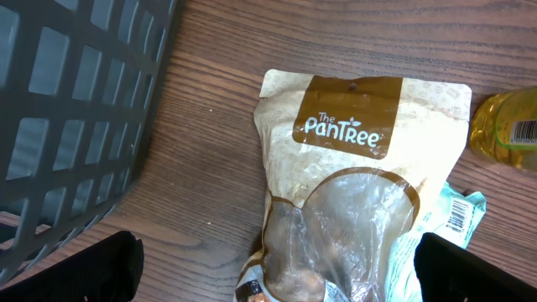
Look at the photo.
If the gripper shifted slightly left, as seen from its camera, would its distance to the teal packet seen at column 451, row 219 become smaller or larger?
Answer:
larger
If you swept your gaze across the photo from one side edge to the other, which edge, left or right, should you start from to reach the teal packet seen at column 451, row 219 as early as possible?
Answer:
right
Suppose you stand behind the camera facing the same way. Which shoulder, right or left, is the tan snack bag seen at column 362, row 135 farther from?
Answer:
left
